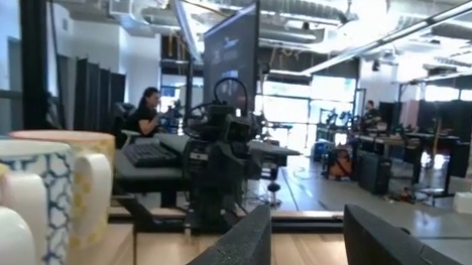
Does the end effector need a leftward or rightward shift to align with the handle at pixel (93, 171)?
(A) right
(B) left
B
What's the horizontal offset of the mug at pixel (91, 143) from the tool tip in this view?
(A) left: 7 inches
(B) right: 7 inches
A
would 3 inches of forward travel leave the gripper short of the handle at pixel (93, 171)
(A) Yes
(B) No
A
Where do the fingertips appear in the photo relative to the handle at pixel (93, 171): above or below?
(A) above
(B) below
B
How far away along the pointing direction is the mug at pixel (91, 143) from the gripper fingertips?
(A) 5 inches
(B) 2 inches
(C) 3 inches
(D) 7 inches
D
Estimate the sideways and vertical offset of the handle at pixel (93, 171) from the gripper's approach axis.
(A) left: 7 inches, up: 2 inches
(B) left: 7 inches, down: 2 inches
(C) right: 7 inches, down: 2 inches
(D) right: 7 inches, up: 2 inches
B
